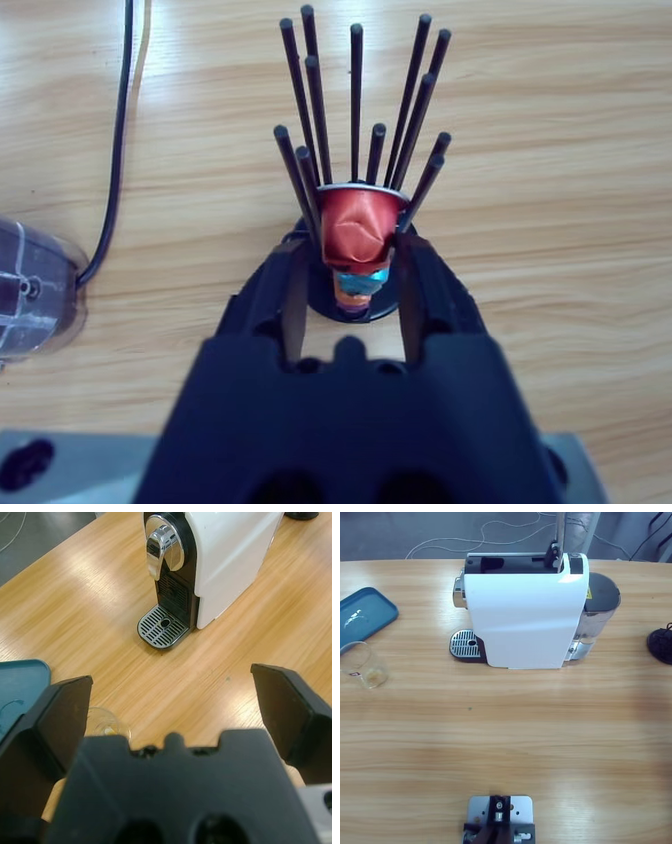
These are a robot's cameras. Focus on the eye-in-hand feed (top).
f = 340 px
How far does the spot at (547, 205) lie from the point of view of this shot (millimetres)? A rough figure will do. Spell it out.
Two hundred ninety-one millimetres.
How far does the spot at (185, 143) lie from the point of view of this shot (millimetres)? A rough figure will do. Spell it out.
Three hundred sixteen millimetres.
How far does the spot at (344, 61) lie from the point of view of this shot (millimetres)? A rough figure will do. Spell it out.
Three hundred thirty-four millimetres.
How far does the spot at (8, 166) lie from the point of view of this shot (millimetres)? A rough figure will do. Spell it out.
Three hundred sixteen millimetres.
